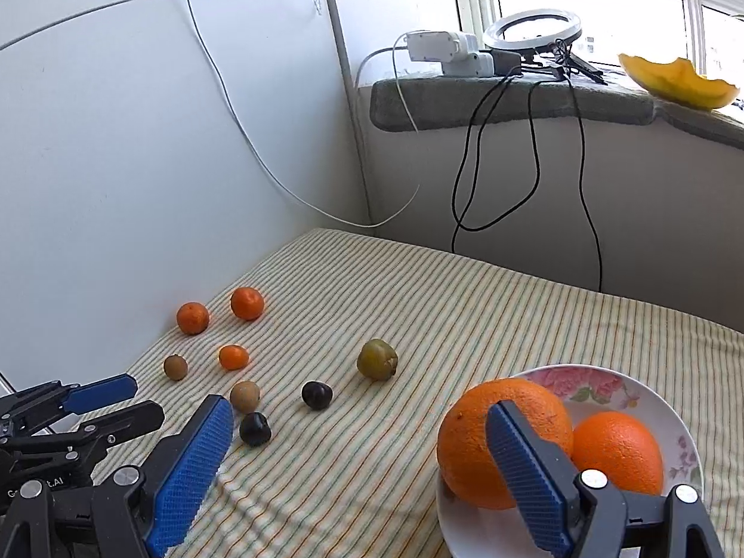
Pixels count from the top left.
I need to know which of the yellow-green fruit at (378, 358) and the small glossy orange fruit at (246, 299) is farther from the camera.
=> Between the small glossy orange fruit at (246, 299) and the yellow-green fruit at (378, 358), the one that lies farther from the camera is the small glossy orange fruit.
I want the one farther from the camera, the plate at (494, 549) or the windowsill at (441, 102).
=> Ranking the plate at (494, 549) and the windowsill at (441, 102) by depth, the farther comes out as the windowsill.
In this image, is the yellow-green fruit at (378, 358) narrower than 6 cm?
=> Yes
